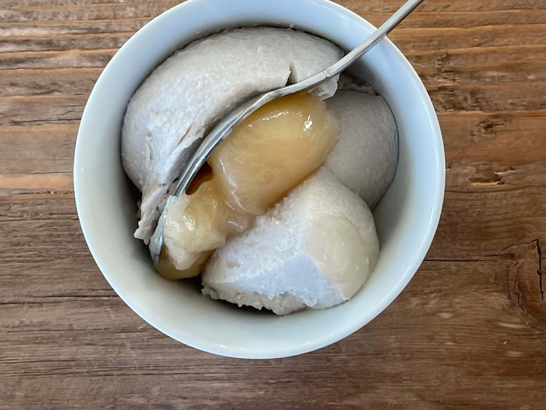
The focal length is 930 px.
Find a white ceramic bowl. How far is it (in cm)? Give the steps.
Position in the image: (119, 193)
Endpoints: (81, 213), (441, 145)
Size in the image = sqrt((441 - 81)^2 + (213 - 145)^2) = 366 px
Actual size ≈ 9.6 cm
Distance from the camera = focal length * actual size / size in the image = 930 * 9.6 / 366 = 24.4 cm
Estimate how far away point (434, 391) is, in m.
0.288
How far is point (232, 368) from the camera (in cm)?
28.9
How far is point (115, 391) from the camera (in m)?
0.288
